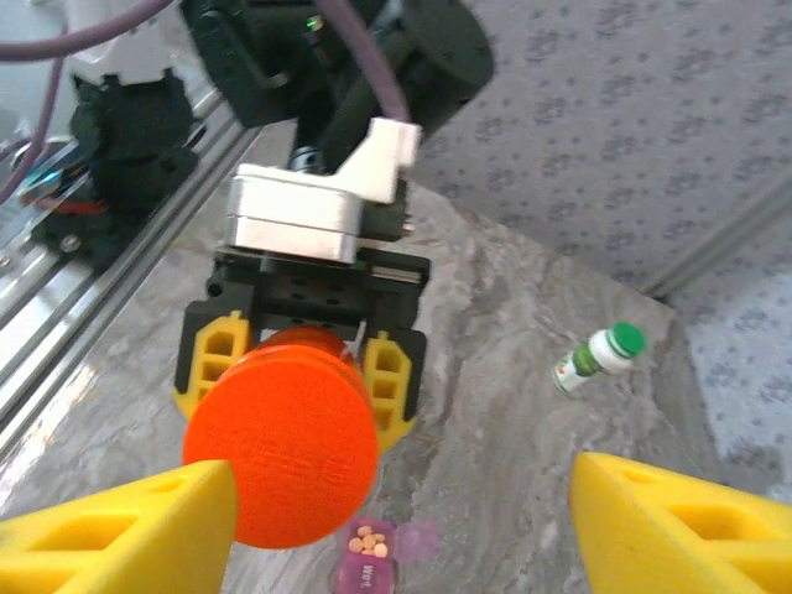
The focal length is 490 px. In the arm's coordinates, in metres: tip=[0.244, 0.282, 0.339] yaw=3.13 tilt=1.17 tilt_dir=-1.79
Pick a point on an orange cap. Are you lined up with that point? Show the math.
Orange cap: pixel (287, 415)
Going straight down, the gripper lands at: (331, 531)
Error right in the image: about -0.018 m
Error up in the image: about 0.022 m
Image right, in the arm's axes = (cos(yaw), sin(yaw)) = (cos(3.13), sin(3.13)) = (-1.000, 0.012)
Image up, in the arm's axes = (-sin(yaw), cos(yaw)) = (-0.012, -1.000)
Move = error right * image right + error up * image up = -0.018 * (-1.000, 0.012) + 0.022 * (-0.012, -1.000) = (0.018, -0.022) m
Goal = tip + move = (0.244, 0.282) + (0.018, -0.022) = (0.262, 0.260) m
Length of the move = sqrt(0.018^2 + (-0.022)^2) = 0.028 m
Lined up (within 0.02 m)? 0.028 >= 0.02, so no
